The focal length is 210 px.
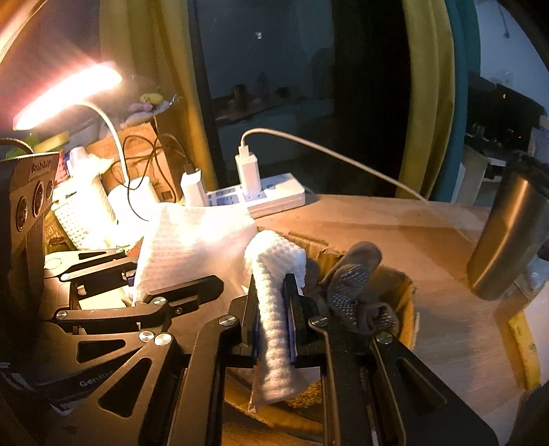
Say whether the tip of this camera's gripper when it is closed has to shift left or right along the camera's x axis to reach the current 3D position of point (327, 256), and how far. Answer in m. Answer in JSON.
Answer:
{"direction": "right", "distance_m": 0.043}

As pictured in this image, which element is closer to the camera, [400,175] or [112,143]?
[112,143]

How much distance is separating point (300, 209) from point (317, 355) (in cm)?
27.2

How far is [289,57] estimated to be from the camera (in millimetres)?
531

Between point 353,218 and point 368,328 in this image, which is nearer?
point 368,328

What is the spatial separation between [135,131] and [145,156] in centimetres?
5.5

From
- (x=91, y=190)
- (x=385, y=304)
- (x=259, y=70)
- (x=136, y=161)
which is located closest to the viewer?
(x=385, y=304)

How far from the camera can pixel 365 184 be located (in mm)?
824

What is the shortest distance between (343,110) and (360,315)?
2.459 feet

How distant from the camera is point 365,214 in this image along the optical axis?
0.296m

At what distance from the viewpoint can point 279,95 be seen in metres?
0.606

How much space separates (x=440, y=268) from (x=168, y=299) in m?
0.284

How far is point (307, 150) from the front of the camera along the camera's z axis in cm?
71.9

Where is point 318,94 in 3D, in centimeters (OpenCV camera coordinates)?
(16.5, -45.3, 62.8)

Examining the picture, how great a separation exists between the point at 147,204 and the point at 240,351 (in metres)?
0.329

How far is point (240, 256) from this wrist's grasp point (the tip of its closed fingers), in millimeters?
33

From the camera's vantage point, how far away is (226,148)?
659mm

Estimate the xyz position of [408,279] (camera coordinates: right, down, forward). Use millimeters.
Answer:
(101, 40, 128)

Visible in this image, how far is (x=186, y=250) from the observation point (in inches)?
4.95

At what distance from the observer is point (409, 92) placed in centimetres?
49.2

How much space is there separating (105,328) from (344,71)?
854mm

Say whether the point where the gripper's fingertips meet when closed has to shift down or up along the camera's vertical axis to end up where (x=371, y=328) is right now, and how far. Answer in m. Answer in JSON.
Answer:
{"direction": "down", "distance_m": 0.039}

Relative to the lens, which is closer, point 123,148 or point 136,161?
point 123,148

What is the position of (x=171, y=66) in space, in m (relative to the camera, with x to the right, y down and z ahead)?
(-0.203, -0.321, 0.304)

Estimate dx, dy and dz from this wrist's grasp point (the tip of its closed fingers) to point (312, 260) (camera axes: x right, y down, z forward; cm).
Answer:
(3.3, -0.7, 4.2)

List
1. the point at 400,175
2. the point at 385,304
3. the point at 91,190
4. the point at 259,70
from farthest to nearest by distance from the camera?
the point at 400,175 → the point at 259,70 → the point at 91,190 → the point at 385,304

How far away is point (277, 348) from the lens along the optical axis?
7.3cm
